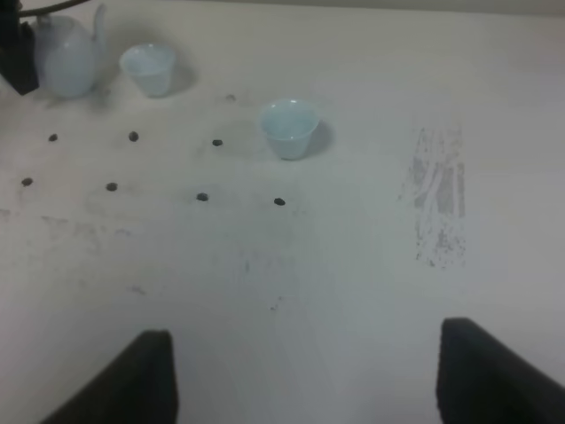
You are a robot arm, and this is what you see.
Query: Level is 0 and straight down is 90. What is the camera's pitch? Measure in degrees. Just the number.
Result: 48
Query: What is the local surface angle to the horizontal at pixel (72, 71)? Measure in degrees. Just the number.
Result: 82
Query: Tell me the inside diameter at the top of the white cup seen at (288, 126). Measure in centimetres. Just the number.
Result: 4.9
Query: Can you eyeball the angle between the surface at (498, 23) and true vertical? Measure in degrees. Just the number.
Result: 90
